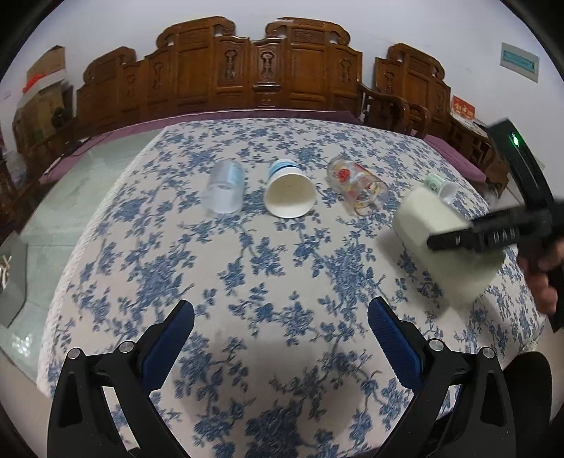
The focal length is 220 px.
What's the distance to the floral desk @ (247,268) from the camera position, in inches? Close to 9.8 in.
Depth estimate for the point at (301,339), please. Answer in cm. About 19.6 cm.
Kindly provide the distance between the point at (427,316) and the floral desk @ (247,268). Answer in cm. Just about 23.1 cm.
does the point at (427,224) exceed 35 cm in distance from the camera no
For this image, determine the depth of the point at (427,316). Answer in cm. Estimated at 21.0 cm.
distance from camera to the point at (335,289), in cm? Estimated at 23.6 cm.
